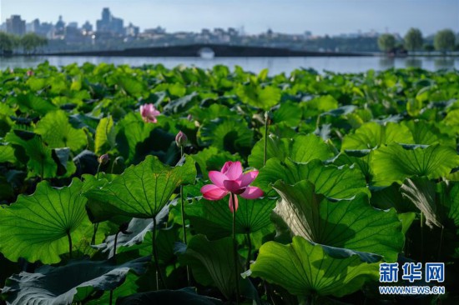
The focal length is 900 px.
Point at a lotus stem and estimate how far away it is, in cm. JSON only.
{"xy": [184, 219], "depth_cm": 335.2}
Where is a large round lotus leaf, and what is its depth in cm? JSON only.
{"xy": [338, 220], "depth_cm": 303.3}
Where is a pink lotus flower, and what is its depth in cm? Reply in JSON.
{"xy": [231, 184], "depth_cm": 300.8}
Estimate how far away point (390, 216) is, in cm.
303.0
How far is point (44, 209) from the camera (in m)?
3.306
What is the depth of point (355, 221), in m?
3.038
